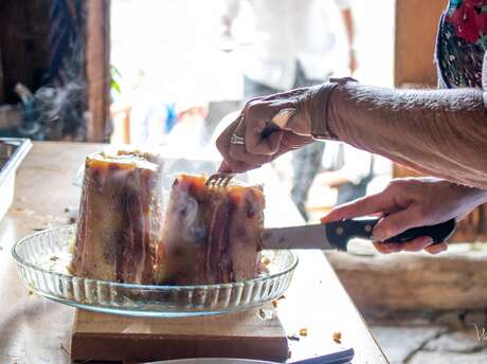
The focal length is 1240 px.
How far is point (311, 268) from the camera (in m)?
1.42
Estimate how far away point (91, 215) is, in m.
1.25
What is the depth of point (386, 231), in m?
1.30
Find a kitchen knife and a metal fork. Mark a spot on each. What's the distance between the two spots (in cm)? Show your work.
Kitchen knife: pixel (344, 235), depth ≈ 126.4 cm
Metal fork: pixel (219, 180), depth ≈ 125.9 cm
Gap in the image plane ≈ 13.9 cm
Depth gap = 126.4 - 125.9 = 0.5 cm
Distance = √(gap in the image plane² + depth gap²) = √(13.9² + 0.5²) = 13.9 cm
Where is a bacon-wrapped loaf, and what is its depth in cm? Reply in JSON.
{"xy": [120, 218], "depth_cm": 123.8}
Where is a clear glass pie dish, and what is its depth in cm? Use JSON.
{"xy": [141, 297], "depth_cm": 116.5}
